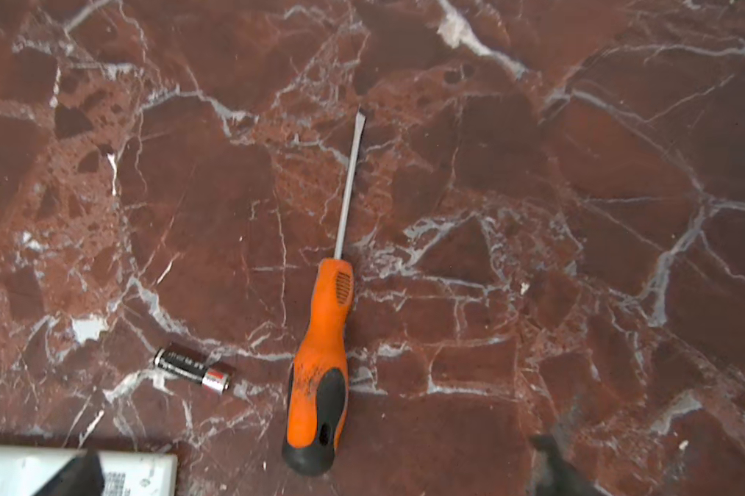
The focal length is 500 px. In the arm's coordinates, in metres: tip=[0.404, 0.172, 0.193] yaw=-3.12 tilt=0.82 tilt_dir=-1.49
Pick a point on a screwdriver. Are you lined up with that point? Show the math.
Screwdriver: pixel (316, 408)
Spot straight below the gripper: (327, 428)
Error right in the image: about -0.005 m
Error up in the image: about 0.009 m
Image right, in the arm's axes = (cos(yaw), sin(yaw)) = (cos(-3.12), sin(-3.12)) = (-1.000, -0.022)
Image up, in the arm's axes = (-sin(yaw), cos(yaw)) = (0.022, -1.000)
Move = error right * image right + error up * image up = -0.005 * (-1.000, -0.022) + 0.009 * (0.022, -1.000) = (0.005, -0.009) m
Target = tip + move = (0.404, 0.172) + (0.005, -0.009) = (0.409, 0.163) m
Length of the move = sqrt(0.005^2 + (-0.009)^2) = 0.010 m
Lined up (within 0.02 m)? 0.010 < 0.02, so yes
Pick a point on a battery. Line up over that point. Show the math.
Battery: pixel (174, 359)
Spot straight below the gripper: (327, 428)
Error right in the image: about -0.083 m
Error up in the image: about 0.032 m
Image right, in the arm's axes = (cos(yaw), sin(yaw)) = (cos(-3.12), sin(-3.12)) = (-1.000, -0.022)
Image up, in the arm's axes = (-sin(yaw), cos(yaw)) = (0.022, -1.000)
Move = error right * image right + error up * image up = -0.083 * (-1.000, -0.022) + 0.032 * (0.022, -1.000) = (0.084, -0.030) m
Target = tip + move = (0.404, 0.172) + (0.084, -0.030) = (0.488, 0.142) m
Length of the move = sqrt(0.084^2 + (-0.030)^2) = 0.089 m
Already lined up (within 0.02 m)? 0.089 >= 0.02, so no
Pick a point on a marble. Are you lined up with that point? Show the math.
Marble: pixel (693, 218)
Spot straight below the gripper: (327, 428)
Error right in the image: about 0.214 m
Error up in the image: about 0.103 m
Image right, in the arm's axes = (cos(yaw), sin(yaw)) = (cos(-3.12), sin(-3.12)) = (-1.000, -0.022)
Image up, in the arm's axes = (-sin(yaw), cos(yaw)) = (0.022, -1.000)
Move = error right * image right + error up * image up = 0.214 * (-1.000, -0.022) + 0.103 * (0.022, -1.000) = (-0.212, -0.108) m
Target = tip + move = (0.404, 0.172) + (-0.212, -0.108) = (0.192, 0.064) m
Length of the move = sqrt((-0.212)^2 + (-0.108)^2) = 0.238 m
Lined up (within 0.02 m)? 0.238 >= 0.02, so no
